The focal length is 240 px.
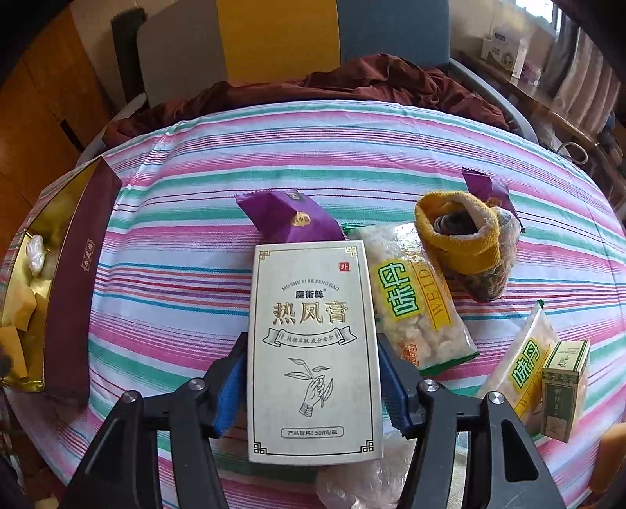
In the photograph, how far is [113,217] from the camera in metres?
0.204

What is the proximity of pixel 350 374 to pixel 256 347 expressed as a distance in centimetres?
3.9

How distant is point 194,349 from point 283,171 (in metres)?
0.162

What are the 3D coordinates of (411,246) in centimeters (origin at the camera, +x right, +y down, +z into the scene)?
(6.0, -1.7, 13.7)

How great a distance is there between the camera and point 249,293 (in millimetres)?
153

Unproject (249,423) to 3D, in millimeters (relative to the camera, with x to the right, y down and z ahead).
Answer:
(-24, 58, 79)

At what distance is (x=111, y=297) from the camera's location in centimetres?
15.7

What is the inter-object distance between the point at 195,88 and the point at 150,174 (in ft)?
2.244

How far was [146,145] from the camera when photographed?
0.267 metres

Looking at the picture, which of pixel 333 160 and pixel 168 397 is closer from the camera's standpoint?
pixel 168 397

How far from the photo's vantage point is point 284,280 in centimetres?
10.7

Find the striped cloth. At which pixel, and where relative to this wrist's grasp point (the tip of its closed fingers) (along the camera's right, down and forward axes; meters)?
(176, 274), offset (-0.103, -0.037, 0.033)

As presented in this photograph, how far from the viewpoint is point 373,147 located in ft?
0.695

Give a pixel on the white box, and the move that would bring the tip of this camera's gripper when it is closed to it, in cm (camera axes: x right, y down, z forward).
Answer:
[315,348], offset (0.0, -0.7, -3.7)

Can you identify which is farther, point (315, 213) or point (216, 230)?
point (216, 230)

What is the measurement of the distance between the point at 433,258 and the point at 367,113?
219 mm

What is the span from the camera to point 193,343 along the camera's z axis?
13.9 centimetres

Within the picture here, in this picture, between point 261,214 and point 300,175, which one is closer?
point 261,214

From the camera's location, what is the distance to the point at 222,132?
0.800ft
